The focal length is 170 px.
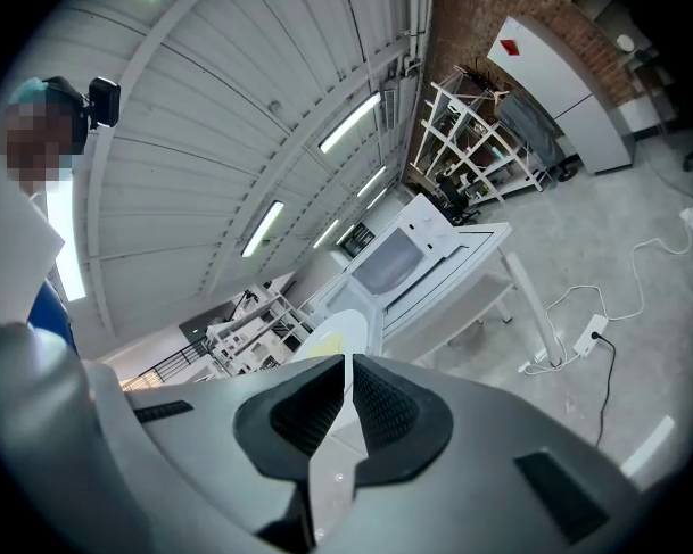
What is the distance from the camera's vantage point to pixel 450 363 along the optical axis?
1.076 metres

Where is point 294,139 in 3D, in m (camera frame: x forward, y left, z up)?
(1.891, 0.704, 1.857)

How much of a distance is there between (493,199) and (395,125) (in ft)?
8.504

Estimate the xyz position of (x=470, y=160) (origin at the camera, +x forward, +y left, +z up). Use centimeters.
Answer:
(222.3, -212.7, 197.6)

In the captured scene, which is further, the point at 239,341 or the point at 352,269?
the point at 239,341

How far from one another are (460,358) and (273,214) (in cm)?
295.0

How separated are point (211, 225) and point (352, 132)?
9.714 ft

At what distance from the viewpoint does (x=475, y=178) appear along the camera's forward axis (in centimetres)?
246.5

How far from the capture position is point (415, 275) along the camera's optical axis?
2.230 feet

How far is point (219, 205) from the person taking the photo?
74.65 inches

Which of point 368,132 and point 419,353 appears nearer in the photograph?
point 419,353

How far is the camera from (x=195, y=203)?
1.538m

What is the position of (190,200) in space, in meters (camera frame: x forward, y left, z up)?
(1.457, 1.778, 0.864)

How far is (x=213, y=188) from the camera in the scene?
1.610 m

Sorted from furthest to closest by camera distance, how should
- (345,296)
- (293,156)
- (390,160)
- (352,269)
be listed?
(390,160) → (293,156) → (352,269) → (345,296)

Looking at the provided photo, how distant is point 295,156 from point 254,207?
1000mm

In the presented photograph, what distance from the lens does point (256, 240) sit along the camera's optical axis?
2.769m

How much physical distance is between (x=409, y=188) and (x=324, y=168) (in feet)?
7.876

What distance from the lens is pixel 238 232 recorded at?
2.469 m

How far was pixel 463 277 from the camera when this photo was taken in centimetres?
45.6

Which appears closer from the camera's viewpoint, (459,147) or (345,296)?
(345,296)

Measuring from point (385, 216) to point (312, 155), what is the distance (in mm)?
2521

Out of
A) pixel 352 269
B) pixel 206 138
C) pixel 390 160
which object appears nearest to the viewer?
pixel 352 269
